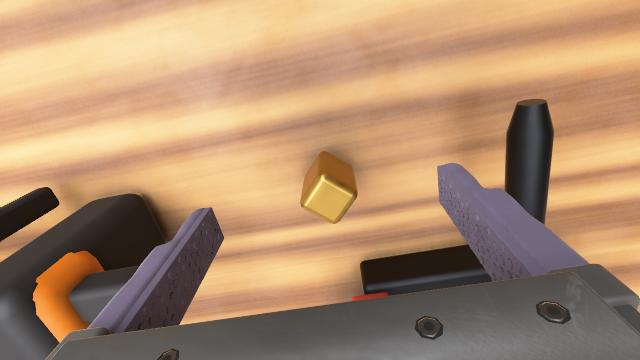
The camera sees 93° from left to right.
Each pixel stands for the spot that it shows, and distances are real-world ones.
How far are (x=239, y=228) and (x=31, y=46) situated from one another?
0.618 feet

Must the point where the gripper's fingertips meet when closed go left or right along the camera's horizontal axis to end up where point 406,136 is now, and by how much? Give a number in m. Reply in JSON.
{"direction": "right", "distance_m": 0.061}

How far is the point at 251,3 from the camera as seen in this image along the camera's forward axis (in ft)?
0.624

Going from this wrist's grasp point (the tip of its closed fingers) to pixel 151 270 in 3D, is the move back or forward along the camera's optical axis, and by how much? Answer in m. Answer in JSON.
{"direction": "back", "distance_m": 0.040}

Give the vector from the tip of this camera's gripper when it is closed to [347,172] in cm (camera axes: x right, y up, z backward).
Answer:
(1.7, 1.7, -5.8)

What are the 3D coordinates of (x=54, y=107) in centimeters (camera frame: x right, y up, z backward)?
(-19.2, 5.2, -22.0)

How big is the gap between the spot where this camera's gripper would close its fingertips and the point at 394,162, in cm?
10.0

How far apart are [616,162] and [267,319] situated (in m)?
0.287

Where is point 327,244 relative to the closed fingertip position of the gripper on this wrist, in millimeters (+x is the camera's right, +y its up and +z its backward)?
(5, -44, -112)

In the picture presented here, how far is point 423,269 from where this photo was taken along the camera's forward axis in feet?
0.793

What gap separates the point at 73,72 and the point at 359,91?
0.197 m

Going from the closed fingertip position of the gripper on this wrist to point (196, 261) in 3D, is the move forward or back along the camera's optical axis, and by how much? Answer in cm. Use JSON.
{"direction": "back", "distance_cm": 2.2}

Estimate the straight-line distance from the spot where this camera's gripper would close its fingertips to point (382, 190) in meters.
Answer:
0.101

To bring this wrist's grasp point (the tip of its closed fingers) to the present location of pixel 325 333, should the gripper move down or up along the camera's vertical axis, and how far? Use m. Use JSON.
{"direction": "down", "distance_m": 0.017}

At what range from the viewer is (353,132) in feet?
0.731

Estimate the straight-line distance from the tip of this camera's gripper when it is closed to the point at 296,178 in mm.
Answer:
90

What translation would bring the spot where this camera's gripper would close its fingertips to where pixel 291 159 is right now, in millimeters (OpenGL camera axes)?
(-24, 28, -80)

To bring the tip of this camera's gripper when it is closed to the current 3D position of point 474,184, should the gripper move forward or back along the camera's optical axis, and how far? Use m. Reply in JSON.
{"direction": "back", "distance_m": 0.033}

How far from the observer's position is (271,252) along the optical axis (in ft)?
0.884

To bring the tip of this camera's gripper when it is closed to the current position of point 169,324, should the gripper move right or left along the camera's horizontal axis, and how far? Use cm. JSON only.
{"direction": "left", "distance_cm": 5.4}
